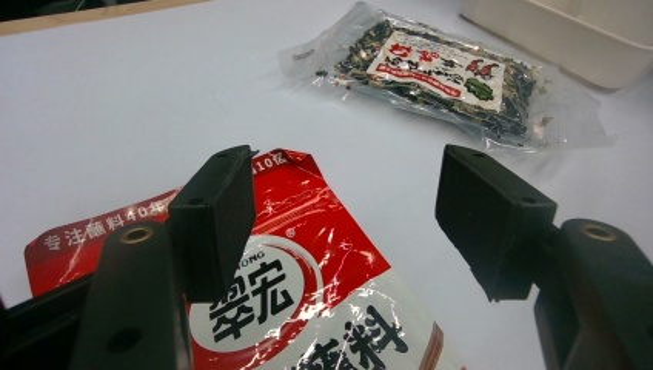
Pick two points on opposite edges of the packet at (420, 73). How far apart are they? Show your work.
Actual span ≈ 24.2 cm
Opposite edges: (316, 39), (563, 121)
Span in pixels = √((563 - 316)² + (121 - 39)²) = 260 px
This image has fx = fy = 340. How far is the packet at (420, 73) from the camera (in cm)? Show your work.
Distance = focal length × actual span / span in pixels = 340 × 24.2 / 260 = 31.6 cm
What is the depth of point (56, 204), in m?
0.196
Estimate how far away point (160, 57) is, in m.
0.307
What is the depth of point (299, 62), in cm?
31.0
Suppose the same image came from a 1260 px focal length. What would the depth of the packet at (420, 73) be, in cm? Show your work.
Distance = focal length × actual span / span in pixels = 1260 × 24.2 / 260 = 117.3 cm
